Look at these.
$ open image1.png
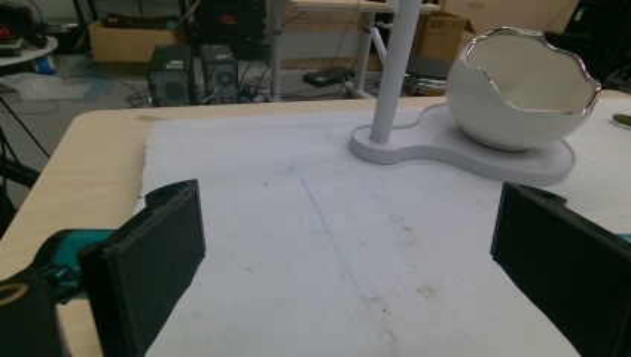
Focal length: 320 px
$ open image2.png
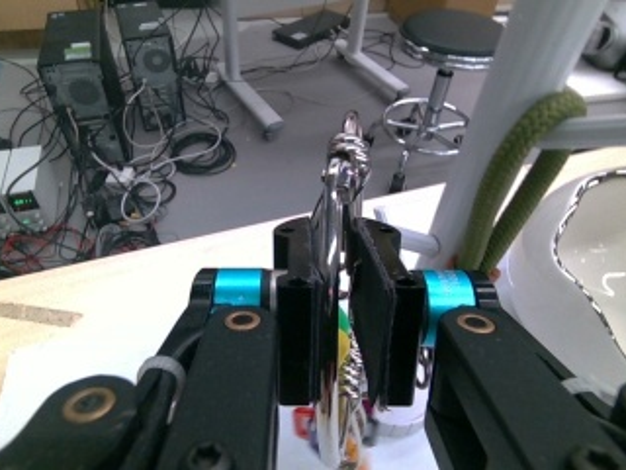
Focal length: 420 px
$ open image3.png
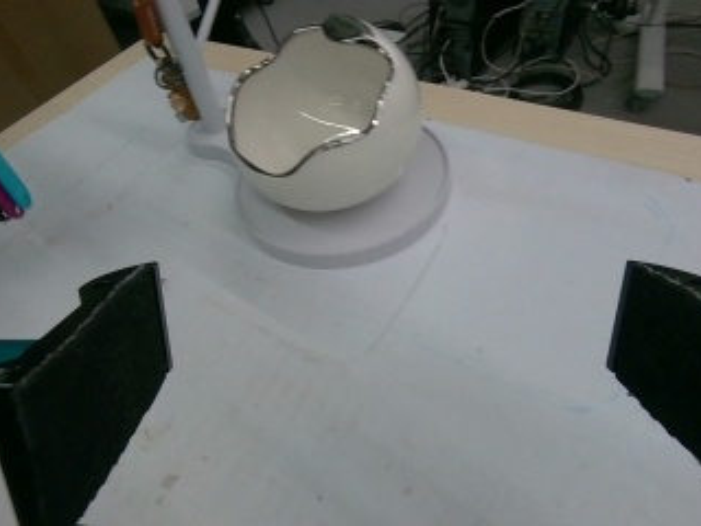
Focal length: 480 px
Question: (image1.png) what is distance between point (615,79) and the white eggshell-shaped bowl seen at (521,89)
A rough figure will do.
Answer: 371 centimetres

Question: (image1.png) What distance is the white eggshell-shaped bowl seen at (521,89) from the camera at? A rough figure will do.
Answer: 37 centimetres

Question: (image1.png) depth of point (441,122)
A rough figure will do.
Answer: 38 centimetres

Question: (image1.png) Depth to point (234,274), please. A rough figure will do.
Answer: 20 centimetres

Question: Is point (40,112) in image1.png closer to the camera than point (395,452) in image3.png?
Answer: no

